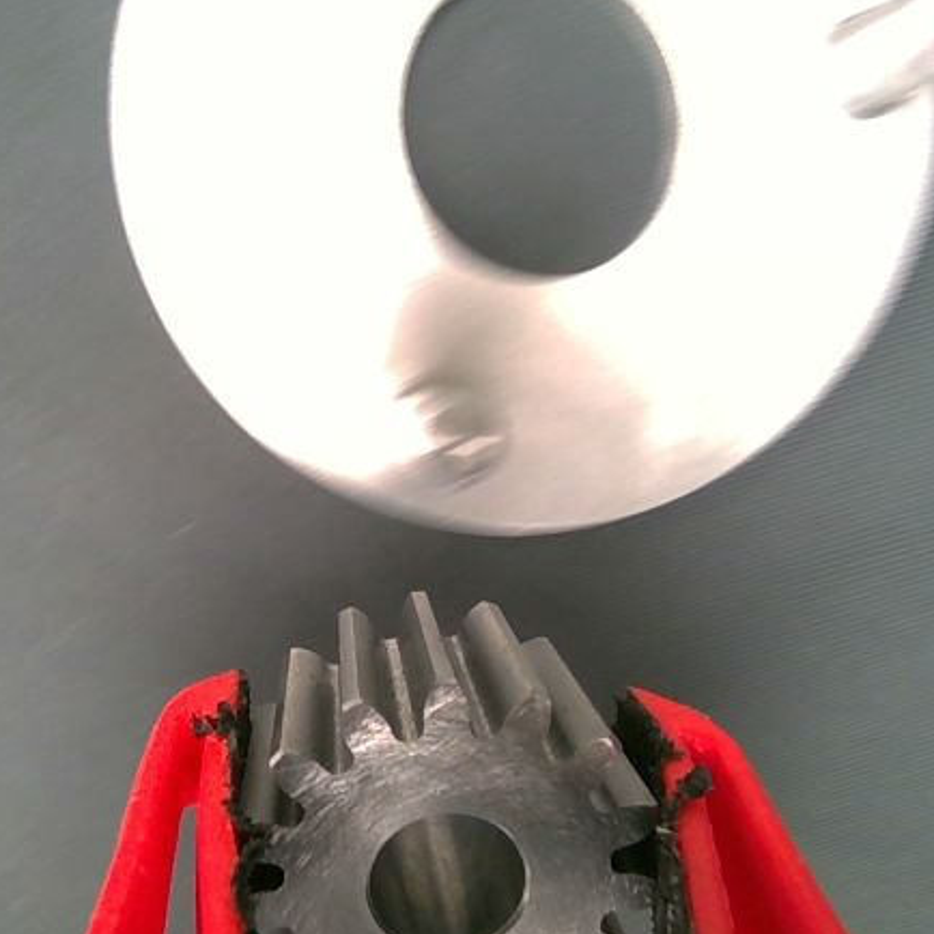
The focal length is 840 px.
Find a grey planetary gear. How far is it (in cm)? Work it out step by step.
Location: (442, 793)
Edge pixels: (244, 803), (653, 803)
Apparent size = 653 − 244 = 409 px
Actual size ≈ 3.8 cm
Distance from the camera = focal length × actual size / apparent size = 840 × 3.8 / 409 = 7.8 cm
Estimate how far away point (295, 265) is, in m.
0.139
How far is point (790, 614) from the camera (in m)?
0.161
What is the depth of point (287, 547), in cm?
15.3
